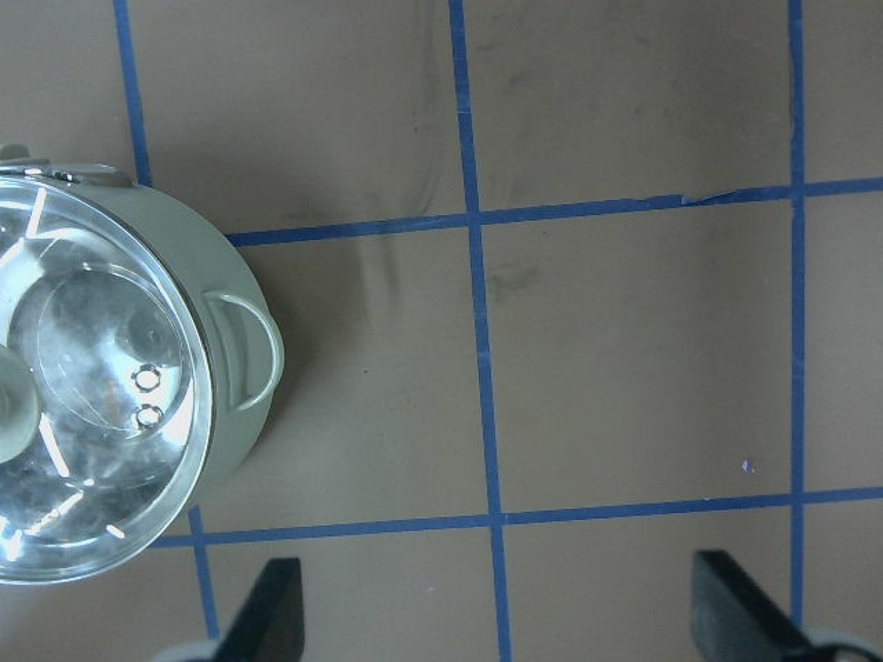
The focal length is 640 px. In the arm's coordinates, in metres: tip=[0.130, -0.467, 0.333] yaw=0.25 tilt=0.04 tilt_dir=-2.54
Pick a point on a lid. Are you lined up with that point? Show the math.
Lid: at (105, 379)
Where the gripper would land: (479, 359)
Error right in the picture ≈ -0.260 m
Error up in the picture ≈ -0.002 m
Picture right, in the arm's axes = (cos(yaw), sin(yaw)) = (cos(0.25), sin(0.25)) = (0.969, 0.247)
Picture up, in the arm's axes = (-sin(yaw), cos(yaw)) = (-0.247, 0.969)
Move = error right * picture right + error up * picture up = -0.260 * (0.969, 0.247) + (-0.002) * (-0.247, 0.969) = (-0.251, -0.066) m
Goal = tip + move = (0.130, -0.467) + (-0.251, -0.066) = (-0.121, -0.533) m
Length of the move = sqrt((-0.251)^2 + (-0.066)^2) = 0.260 m
Lined up (within 0.02 m)? 0.260 >= 0.02, so no
